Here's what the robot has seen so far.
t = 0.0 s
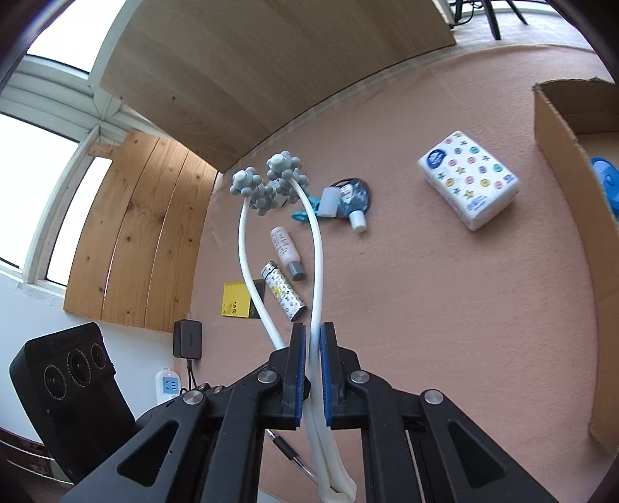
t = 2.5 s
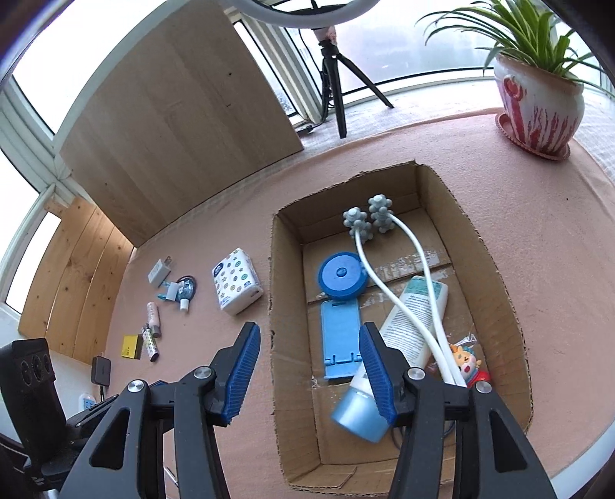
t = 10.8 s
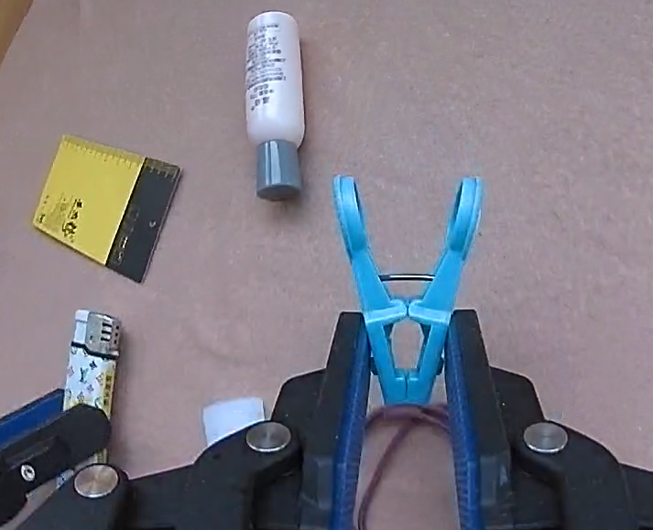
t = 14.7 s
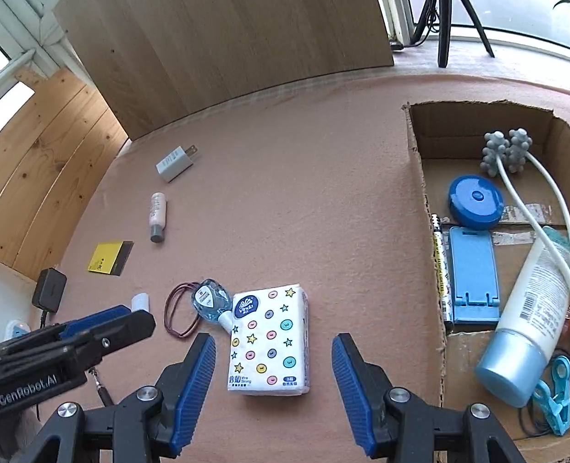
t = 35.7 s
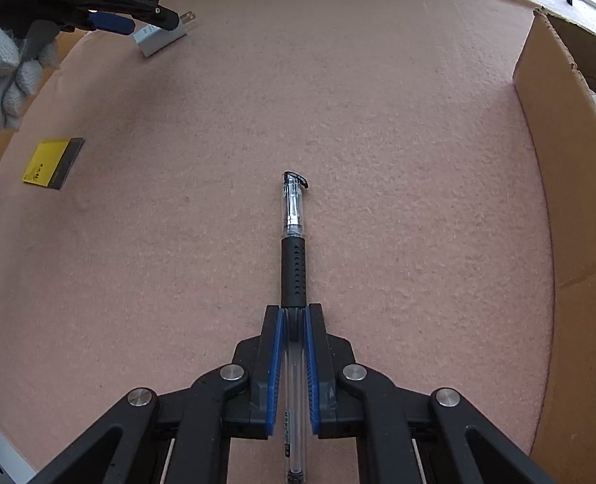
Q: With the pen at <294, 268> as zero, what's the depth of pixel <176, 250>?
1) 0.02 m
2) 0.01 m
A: 1
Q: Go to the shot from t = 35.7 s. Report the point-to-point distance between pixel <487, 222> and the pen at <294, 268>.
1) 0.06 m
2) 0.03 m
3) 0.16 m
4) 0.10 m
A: 4
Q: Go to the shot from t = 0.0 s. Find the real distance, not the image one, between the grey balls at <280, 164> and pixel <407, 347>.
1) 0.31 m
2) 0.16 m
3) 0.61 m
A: 2
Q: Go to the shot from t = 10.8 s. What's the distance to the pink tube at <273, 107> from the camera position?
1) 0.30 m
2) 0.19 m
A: 2
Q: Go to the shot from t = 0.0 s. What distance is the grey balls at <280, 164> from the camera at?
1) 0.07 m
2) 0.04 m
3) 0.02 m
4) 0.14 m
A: 4
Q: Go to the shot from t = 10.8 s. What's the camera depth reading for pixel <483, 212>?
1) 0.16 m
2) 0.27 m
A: 1
